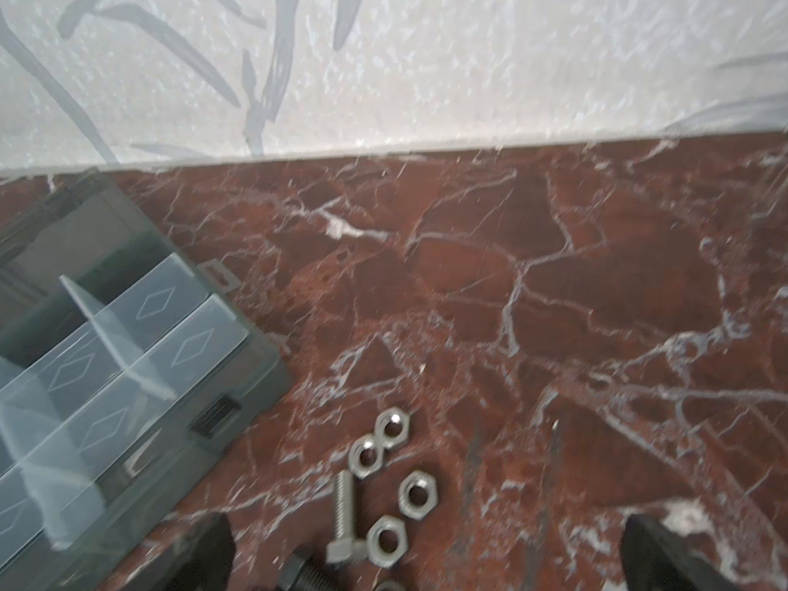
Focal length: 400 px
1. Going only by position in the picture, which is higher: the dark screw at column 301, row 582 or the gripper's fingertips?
The gripper's fingertips.
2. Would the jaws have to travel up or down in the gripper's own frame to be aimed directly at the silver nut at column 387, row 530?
Down.
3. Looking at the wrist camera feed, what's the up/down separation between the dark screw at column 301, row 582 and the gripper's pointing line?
Down by 14.8 cm.
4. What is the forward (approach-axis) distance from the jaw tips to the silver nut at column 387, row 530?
10.4 cm.
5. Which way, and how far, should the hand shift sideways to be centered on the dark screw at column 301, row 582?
Left by 6.7 cm.
